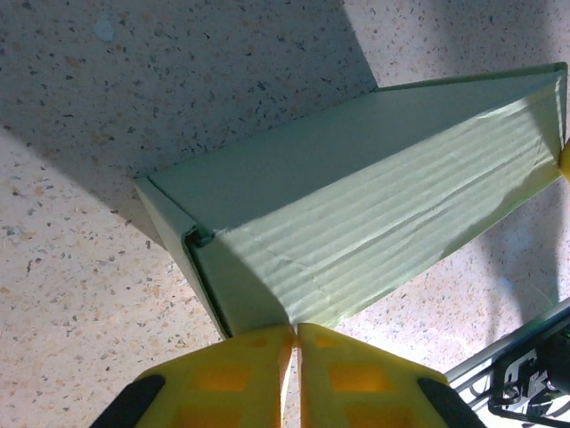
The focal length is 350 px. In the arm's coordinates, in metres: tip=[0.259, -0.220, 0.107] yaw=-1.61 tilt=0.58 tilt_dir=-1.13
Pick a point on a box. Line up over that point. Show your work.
Box: at (356, 205)
Going straight down, the gripper lands at: (194, 245)
Error right in the picture ≈ 0.020 m
Error up in the picture ≈ 0.036 m
Picture right, in the arm's axes = (cos(yaw), sin(yaw)) = (cos(-1.61), sin(-1.61)) = (-0.039, -0.999)
Picture up, in the arm's axes = (-sin(yaw), cos(yaw)) = (0.999, -0.039)
Move = error right · picture right + error up · picture up = 0.020 · (-0.039, -0.999) + 0.036 · (0.999, -0.039) = (0.035, -0.021) m
Goal = tip + move = (0.259, -0.220) + (0.035, -0.021) = (0.294, -0.241) m
Length of the move = √(0.035² + (-0.021)²) = 0.041 m
Lined up already (within 0.02 m)? 0.041 ≥ 0.02, so no
